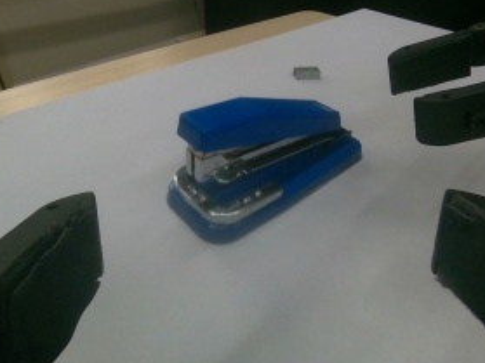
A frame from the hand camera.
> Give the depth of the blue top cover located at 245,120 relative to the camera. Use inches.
approximately 7.6 in
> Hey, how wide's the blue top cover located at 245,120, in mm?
approximately 26 mm
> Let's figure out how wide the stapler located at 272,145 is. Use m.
approximately 0.072 m
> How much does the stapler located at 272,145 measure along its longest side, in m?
approximately 0.111 m
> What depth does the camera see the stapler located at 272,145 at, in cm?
approximately 22.0 cm
